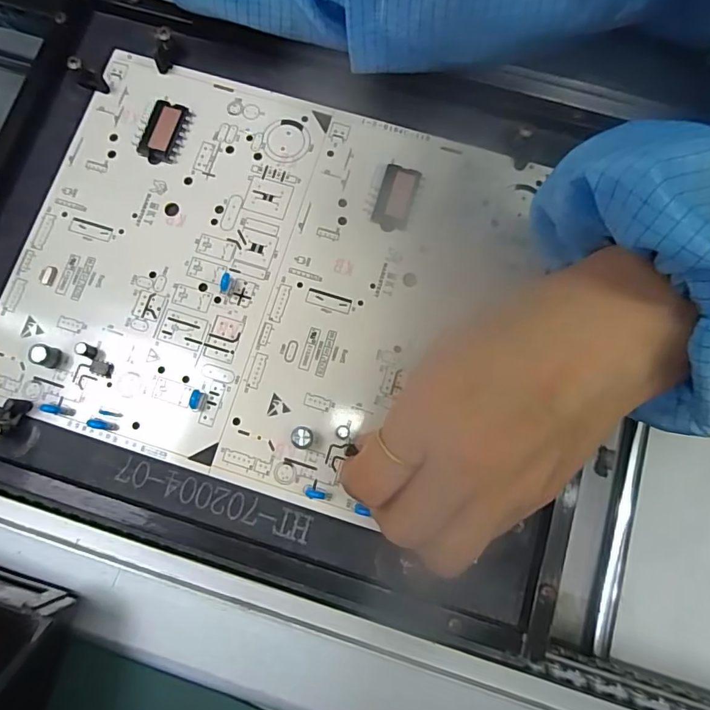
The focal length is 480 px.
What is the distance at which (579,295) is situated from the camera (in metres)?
0.18

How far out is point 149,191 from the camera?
0.819 ft

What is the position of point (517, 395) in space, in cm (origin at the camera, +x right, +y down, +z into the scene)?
(5.3, 1.4, 16.6)

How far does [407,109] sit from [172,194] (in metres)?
0.14

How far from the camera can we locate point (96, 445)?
0.731 feet

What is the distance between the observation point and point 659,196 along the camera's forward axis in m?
0.15

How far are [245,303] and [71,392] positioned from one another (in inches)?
3.80

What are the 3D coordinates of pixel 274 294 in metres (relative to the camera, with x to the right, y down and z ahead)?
(-0.042, -0.031, 0.245)

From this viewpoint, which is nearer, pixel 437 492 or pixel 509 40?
pixel 437 492

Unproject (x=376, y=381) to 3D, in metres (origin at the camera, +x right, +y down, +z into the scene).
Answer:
(0.010, 0.013, 0.241)

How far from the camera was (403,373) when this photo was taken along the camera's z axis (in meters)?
0.24

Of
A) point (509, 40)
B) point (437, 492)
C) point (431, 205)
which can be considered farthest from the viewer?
point (431, 205)

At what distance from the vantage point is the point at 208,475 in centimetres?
22.5

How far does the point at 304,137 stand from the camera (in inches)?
10.40

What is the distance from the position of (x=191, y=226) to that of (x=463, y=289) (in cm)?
14.5

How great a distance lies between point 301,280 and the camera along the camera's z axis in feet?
0.81

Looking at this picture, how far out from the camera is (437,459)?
0.545ft

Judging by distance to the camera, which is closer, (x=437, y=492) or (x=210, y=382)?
(x=437, y=492)

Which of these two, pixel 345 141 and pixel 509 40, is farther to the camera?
pixel 345 141

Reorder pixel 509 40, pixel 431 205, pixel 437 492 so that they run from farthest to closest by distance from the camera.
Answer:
1. pixel 431 205
2. pixel 509 40
3. pixel 437 492

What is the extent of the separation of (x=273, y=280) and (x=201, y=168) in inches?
2.98

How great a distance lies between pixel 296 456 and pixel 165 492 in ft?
0.21

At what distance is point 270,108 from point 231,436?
0.593 feet
